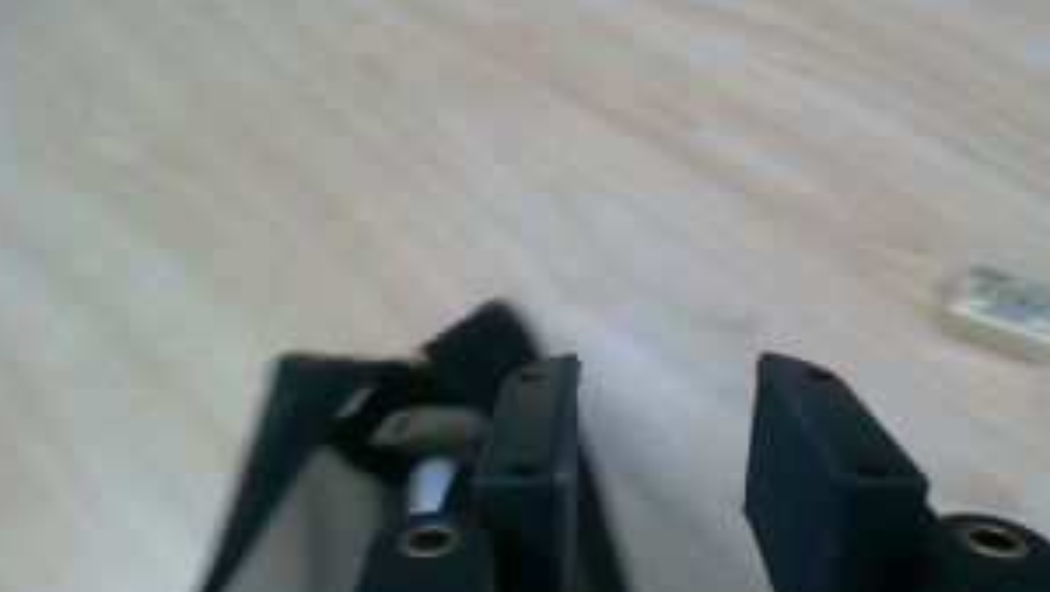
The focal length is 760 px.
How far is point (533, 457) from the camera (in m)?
0.081
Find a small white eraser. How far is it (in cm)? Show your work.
Pixel: (1009, 310)
Opposite edges: (998, 349), (1021, 279)
Apparent size = sqrt((1021 - 998)^2 + (349 - 279)^2) = 74 px
True size ≈ 2.3 cm
Depth = focal length * true size / apparent size = 760 * 2.3 / 74 = 23.6 cm
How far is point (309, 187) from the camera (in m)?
0.299
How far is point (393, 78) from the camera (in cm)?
32.7
